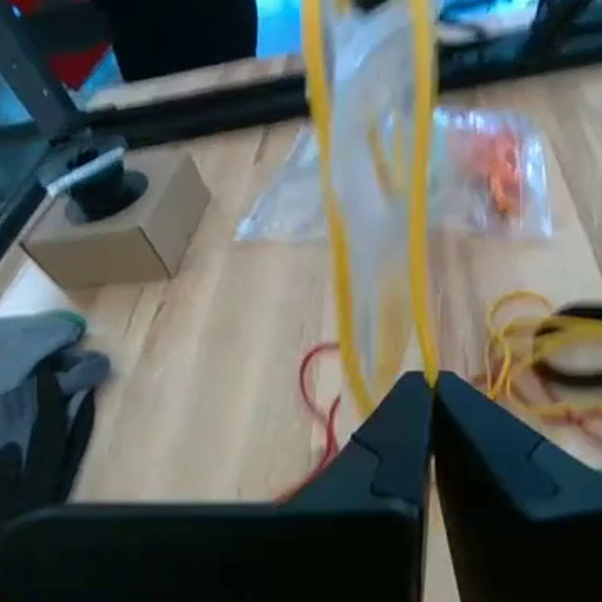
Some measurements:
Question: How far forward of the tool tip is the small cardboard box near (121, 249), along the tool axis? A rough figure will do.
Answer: 29 centimetres

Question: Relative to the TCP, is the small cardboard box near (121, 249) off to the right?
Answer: No

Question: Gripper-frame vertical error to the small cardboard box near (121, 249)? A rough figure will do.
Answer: 4 centimetres down

